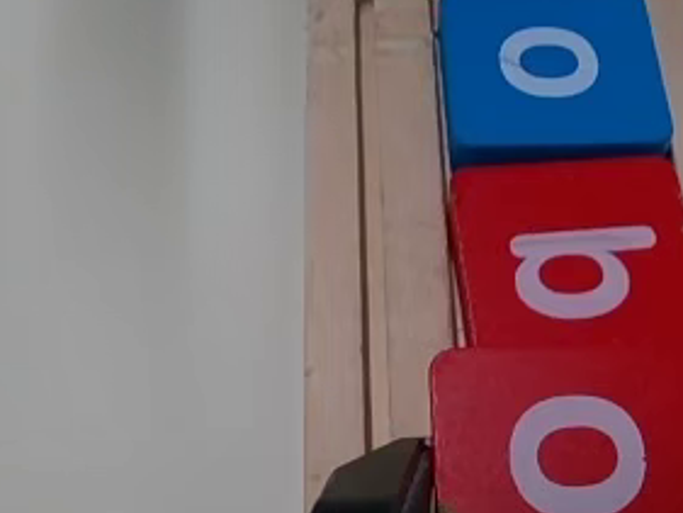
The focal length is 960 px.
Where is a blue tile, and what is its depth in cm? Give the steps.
Location: (552, 74)
Edge pixels: (442, 77), (658, 61)
Apparent size = √((658 - 442)² + (77 - 61)²) = 217 px
Physical size ≈ 3.1 cm
Depth = focal length × physical size / apparent size = 960 × 3.1 / 217 = 13.7 cm
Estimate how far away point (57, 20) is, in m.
0.15
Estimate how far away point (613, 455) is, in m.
0.09
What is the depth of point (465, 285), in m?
0.12
